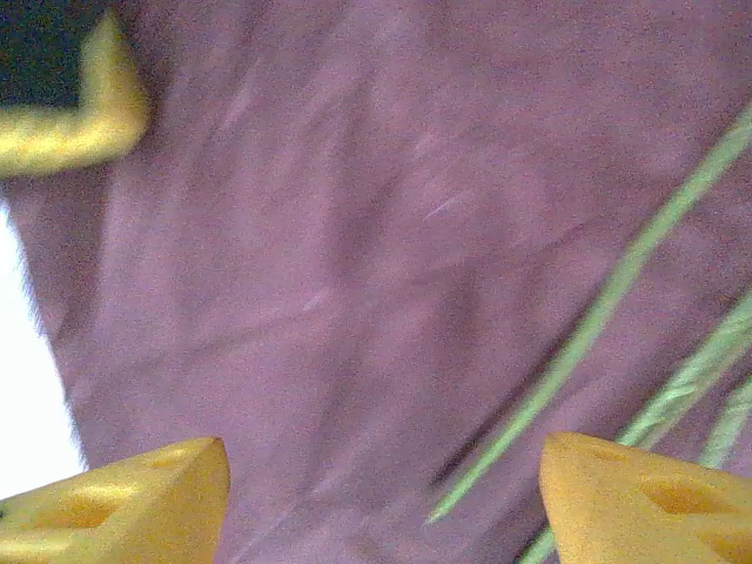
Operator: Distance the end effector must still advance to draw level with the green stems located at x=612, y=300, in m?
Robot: 0.105 metres.
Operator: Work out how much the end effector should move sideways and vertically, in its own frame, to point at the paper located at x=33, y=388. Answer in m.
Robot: 0.160 metres left / 0.062 metres down.
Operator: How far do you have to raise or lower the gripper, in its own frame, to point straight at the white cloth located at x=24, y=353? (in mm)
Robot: 47 millimetres down.
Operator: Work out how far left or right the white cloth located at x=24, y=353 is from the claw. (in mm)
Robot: 164 millimetres left.
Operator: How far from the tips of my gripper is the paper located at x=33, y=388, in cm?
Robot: 19.9 centimetres.
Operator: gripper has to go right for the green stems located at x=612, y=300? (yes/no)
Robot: Yes.
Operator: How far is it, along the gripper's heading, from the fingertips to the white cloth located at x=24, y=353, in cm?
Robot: 10.7 centimetres.
